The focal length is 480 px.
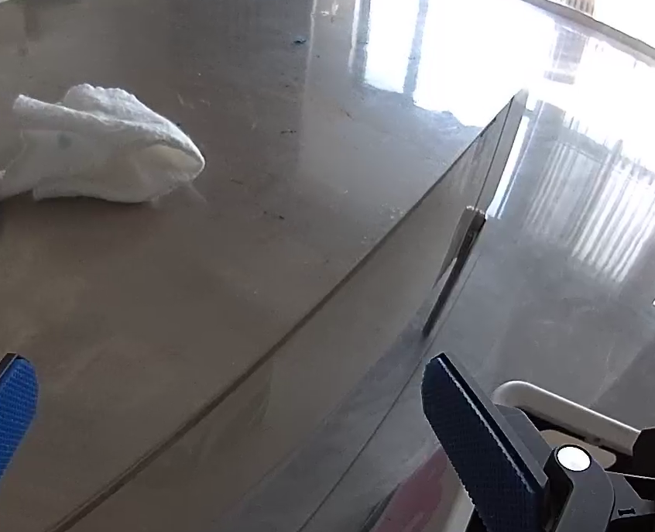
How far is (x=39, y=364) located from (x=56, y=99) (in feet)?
0.745

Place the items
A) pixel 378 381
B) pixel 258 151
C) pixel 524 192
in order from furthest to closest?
pixel 524 192, pixel 378 381, pixel 258 151

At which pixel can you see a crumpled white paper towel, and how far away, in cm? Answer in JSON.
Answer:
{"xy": [109, 145], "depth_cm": 19.8}

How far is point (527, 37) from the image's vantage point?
7.102 ft

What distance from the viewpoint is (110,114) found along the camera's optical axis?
0.720 ft

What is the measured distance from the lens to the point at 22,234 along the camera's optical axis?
188mm

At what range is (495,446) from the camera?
0.275 feet

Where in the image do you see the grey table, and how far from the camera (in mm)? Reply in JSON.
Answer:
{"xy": [145, 303], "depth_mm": 174}

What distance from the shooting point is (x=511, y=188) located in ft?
3.353

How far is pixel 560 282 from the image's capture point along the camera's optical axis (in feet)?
2.691

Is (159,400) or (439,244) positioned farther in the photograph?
(439,244)

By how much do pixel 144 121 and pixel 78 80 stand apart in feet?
0.520

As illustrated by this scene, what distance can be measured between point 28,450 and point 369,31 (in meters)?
0.472

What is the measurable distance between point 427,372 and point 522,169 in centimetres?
111.0

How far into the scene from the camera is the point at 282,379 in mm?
193

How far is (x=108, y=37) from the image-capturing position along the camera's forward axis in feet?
1.256

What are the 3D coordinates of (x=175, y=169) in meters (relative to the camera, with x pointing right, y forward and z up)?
(-0.071, 0.214, 0.046)

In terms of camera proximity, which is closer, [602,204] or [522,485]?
[522,485]

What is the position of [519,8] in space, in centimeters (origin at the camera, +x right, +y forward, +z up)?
(141.8, 276.1, 170.0)
